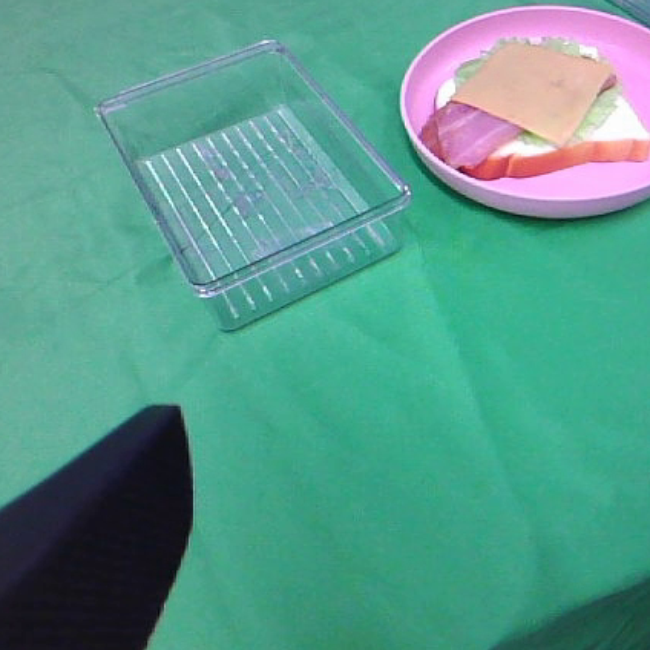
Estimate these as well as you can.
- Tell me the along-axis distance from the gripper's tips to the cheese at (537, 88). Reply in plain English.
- The forward offset of the cheese at (537, 88) from the gripper's fingertips along the approach axis is 17 in.
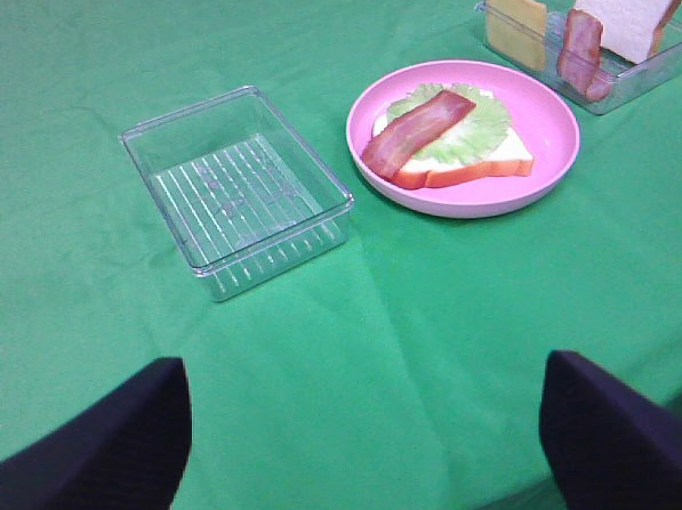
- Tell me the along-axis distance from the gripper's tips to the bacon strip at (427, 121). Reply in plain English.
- The forward offset of the bacon strip at (427, 121) from the gripper's fingertips along the approach axis is 17 in.
